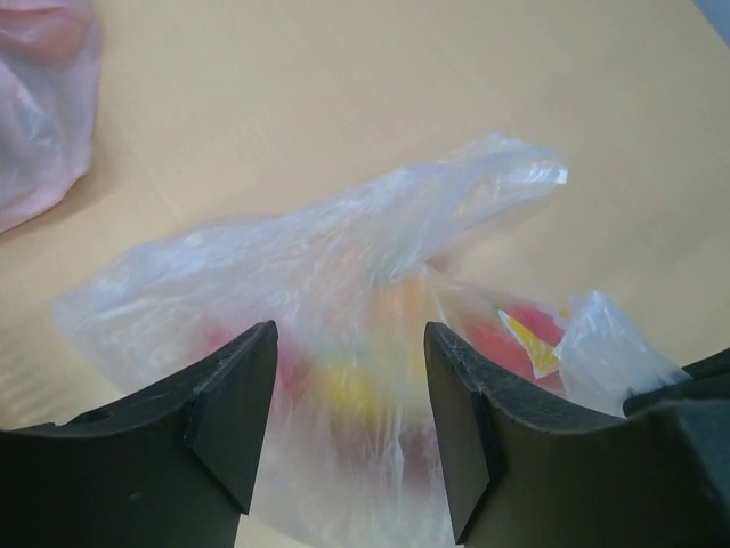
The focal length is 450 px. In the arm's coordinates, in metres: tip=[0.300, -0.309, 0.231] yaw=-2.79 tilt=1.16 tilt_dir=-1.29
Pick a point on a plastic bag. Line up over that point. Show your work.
Plastic bag: at (49, 37)
Where the gripper would land: (312, 365)
Offset right in the image ~ -0.198 m
Offset up in the image ~ 0.230 m
Image right, in the arm's axes = (cos(yaw), sin(yaw)) = (cos(-2.79), sin(-2.79)) = (-0.939, -0.344)
Image up, in the arm's axes = (-sin(yaw), cos(yaw)) = (0.344, -0.939)
Move = offset right * image right + offset up * image up = -0.198 * (-0.939, -0.344) + 0.230 * (0.344, -0.939) = (0.265, -0.148) m
Goal = tip + move = (0.300, -0.309) + (0.265, -0.148) = (0.565, -0.457) m
Length of the move = sqrt(0.265**2 + (-0.148)**2) = 0.304 m
Lined up before moving (within 0.02 m)? 0.304 >= 0.02, so no
